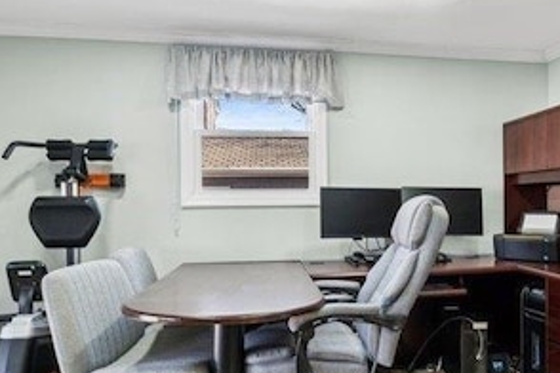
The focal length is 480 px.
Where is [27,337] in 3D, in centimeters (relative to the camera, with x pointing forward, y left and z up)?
(260, 119, -75)

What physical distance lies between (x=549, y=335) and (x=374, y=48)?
232cm

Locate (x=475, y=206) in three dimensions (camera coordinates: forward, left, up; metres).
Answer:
(3.31, -1.46, -0.15)

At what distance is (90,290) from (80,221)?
3.30ft

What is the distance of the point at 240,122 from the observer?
11.7 feet

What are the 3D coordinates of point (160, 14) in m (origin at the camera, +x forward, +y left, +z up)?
(3.19, 0.69, 1.07)

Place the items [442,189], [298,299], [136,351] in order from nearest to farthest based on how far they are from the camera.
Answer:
1. [298,299]
2. [136,351]
3. [442,189]

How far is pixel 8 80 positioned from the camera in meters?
3.54

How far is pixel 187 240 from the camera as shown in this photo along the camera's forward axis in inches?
138

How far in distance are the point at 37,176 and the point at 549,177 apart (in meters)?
3.44

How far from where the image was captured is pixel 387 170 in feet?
11.7

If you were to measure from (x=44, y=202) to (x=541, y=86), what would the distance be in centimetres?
361

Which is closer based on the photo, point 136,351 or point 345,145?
point 136,351

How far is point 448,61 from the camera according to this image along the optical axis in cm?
361

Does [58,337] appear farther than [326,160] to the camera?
No

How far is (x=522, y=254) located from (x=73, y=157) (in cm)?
294

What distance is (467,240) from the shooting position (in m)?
3.53

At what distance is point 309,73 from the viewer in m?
3.47

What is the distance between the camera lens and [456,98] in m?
3.59

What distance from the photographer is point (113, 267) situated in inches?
94.4

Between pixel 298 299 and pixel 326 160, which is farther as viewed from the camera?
pixel 326 160

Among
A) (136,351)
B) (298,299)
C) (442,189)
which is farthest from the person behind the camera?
(442,189)

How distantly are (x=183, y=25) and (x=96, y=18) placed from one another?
0.52m
